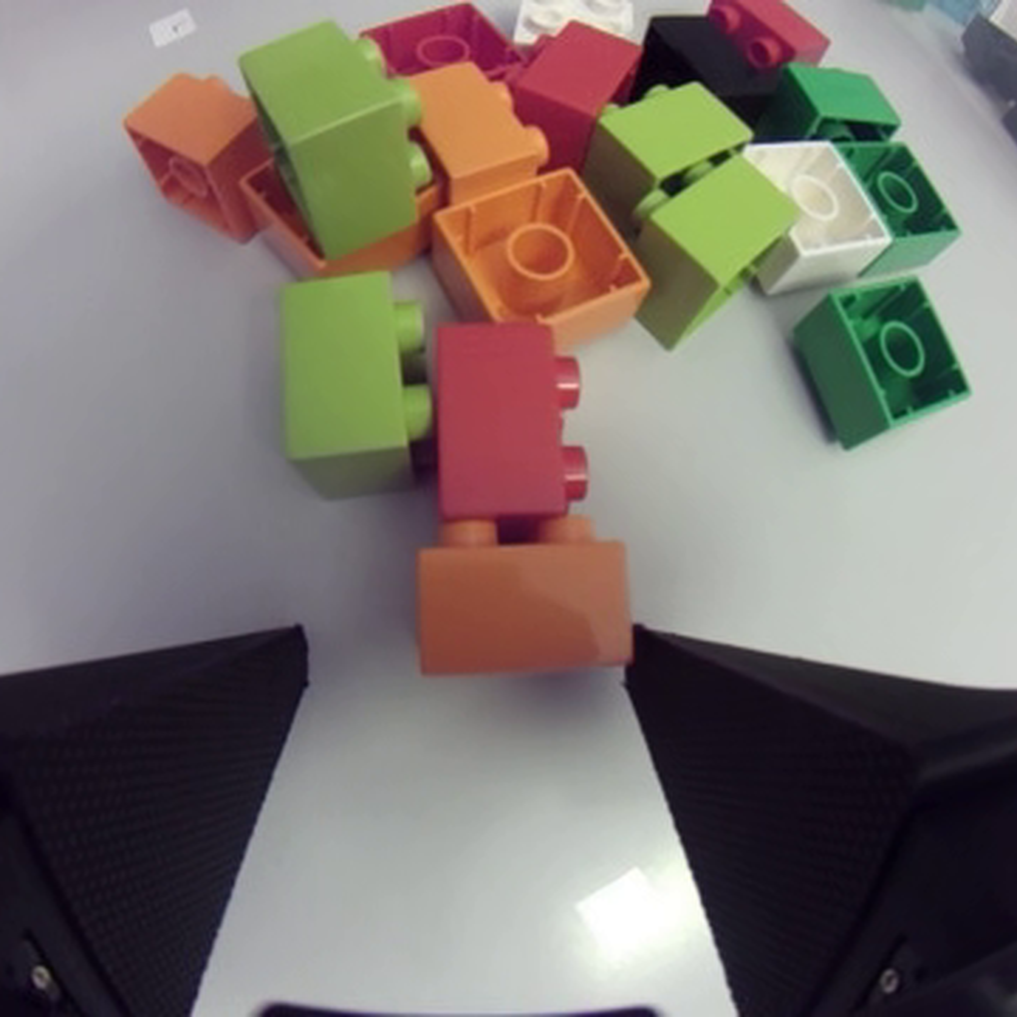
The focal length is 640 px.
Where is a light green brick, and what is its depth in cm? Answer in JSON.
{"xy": [346, 382], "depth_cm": 9.9}
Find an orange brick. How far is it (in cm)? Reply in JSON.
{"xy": [526, 600], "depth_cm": 9.3}
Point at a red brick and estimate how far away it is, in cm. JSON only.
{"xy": [501, 422], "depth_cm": 9.9}
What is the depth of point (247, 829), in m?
0.082
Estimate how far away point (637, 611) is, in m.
0.124
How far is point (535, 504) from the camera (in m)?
0.096
